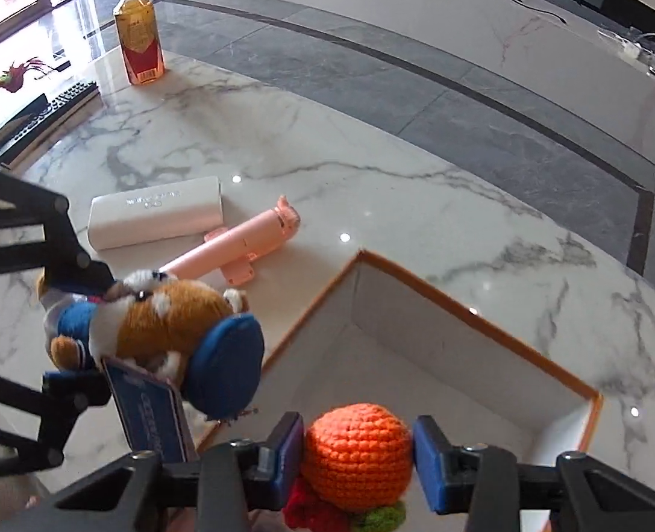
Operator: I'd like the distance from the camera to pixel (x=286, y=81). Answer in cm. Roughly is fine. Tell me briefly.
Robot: From the lens, pixel (x=286, y=81) is about 142 cm away.
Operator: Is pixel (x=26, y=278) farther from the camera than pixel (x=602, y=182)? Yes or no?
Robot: no
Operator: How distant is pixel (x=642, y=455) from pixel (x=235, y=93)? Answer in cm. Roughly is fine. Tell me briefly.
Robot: Straight-line distance, pixel (x=235, y=93) to pixel (x=642, y=455): 72 cm.
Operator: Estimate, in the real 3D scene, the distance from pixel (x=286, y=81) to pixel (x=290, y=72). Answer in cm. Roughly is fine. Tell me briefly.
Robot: Pixel (x=286, y=81) and pixel (x=290, y=72) are 6 cm apart.
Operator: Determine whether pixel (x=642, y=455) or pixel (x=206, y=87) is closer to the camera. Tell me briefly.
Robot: Between pixel (x=642, y=455) and pixel (x=206, y=87), the one closer to the camera is pixel (x=642, y=455).
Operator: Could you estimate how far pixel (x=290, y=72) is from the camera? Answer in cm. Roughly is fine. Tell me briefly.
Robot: The camera sees pixel (x=290, y=72) at a depth of 145 cm.
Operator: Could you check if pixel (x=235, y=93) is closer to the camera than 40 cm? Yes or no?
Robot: no
